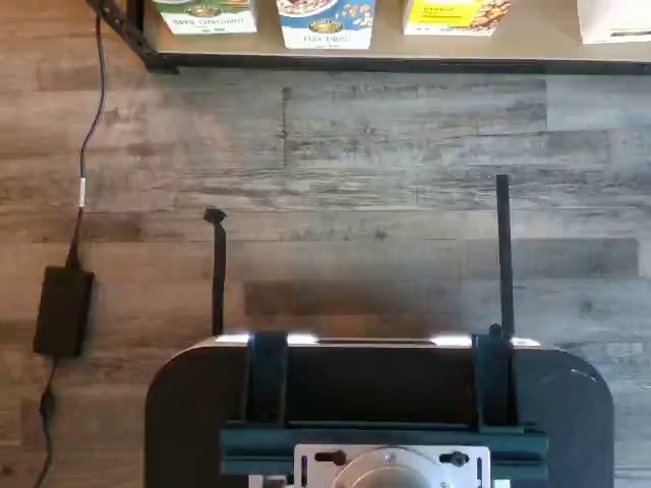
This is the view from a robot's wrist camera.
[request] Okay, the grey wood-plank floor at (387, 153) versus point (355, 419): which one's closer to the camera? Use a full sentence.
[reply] Comparing how far the grey wood-plank floor at (387, 153) and point (355, 419) are from the camera, the nearer is point (355, 419).
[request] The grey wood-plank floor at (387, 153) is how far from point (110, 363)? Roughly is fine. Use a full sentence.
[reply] The distance of point (110, 363) from the grey wood-plank floor at (387, 153) is about 565mm.
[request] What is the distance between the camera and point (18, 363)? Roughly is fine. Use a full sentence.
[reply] Point (18, 363) appears at a camera distance of 1007mm.
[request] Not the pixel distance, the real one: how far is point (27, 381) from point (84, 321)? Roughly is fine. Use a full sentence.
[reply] The Euclidean distance from point (27, 381) to point (84, 321) measures 135mm.
